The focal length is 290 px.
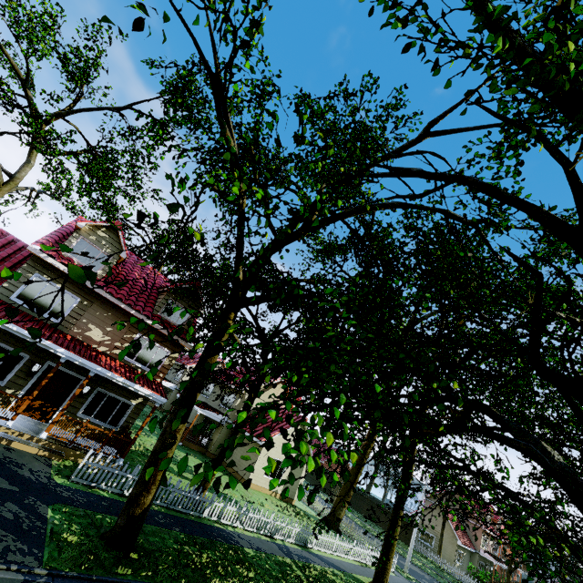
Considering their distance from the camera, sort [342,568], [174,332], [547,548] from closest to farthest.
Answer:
[174,332] → [547,548] → [342,568]

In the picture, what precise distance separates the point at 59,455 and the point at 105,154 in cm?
3063

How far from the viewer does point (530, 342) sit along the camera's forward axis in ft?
12.9

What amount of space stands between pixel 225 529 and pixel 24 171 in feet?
118

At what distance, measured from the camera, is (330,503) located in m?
39.5

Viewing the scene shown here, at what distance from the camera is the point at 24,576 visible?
20.2ft

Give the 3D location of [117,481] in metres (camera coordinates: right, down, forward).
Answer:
(-6.66, 7.29, 11.20)

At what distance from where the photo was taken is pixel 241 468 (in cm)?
2395

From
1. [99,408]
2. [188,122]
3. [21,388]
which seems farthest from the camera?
[99,408]

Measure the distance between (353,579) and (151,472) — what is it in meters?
19.5

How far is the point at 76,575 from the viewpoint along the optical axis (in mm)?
6789

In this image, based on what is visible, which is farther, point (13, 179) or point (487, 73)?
point (13, 179)

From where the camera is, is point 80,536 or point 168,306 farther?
point 168,306

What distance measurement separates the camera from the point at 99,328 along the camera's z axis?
1410cm

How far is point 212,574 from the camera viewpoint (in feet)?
31.5

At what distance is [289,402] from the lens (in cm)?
379

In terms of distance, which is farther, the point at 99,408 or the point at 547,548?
the point at 99,408

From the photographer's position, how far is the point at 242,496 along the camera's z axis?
64.0 ft

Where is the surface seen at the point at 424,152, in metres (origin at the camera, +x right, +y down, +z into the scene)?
(4.37, -4.55, 9.55)

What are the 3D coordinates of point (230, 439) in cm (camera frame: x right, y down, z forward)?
(-71, 172, 338)

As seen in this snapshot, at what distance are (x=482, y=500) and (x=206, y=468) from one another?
387 inches

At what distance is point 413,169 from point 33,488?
48.2 ft

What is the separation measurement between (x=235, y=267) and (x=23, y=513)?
8738 millimetres
